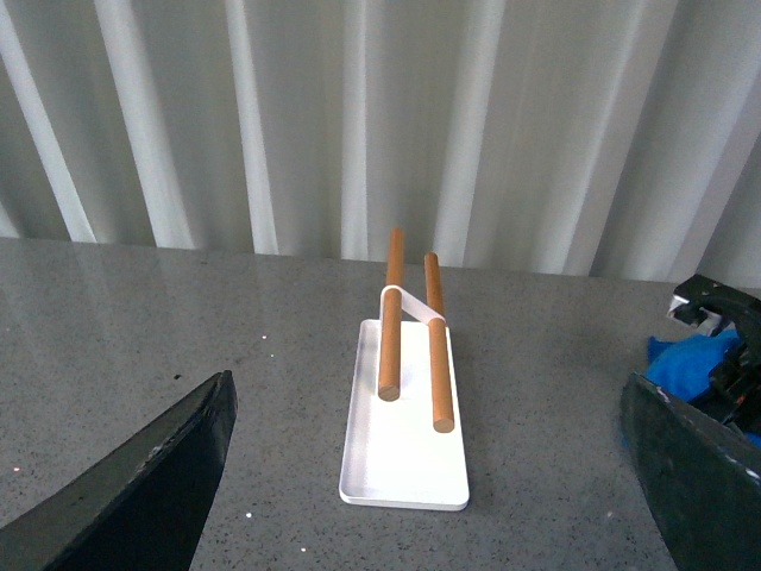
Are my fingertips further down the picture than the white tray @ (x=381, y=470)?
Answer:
No.
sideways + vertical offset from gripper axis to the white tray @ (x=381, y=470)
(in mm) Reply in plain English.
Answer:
It needs 8 mm to the left and 270 mm down.
